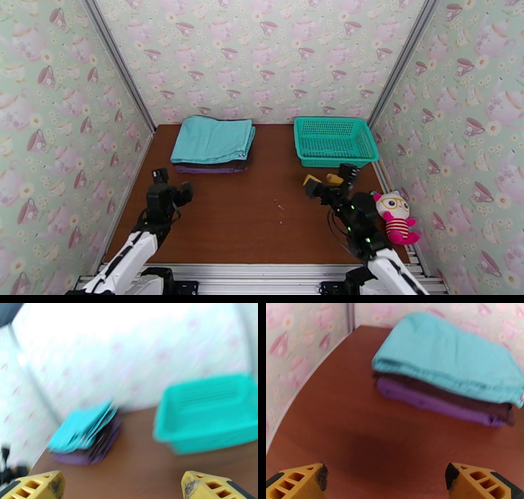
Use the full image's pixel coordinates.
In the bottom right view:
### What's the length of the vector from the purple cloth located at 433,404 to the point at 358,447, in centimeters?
That's roughly 15.3 centimeters.

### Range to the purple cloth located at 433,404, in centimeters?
The purple cloth located at 433,404 sits about 24.3 centimeters away.

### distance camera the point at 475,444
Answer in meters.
It's roughly 0.218 meters from the lens.

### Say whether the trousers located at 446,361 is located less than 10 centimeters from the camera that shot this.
no

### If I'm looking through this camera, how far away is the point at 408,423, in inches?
Roughly 9.3 inches.

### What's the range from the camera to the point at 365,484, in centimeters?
About 17.2 centimeters from the camera.

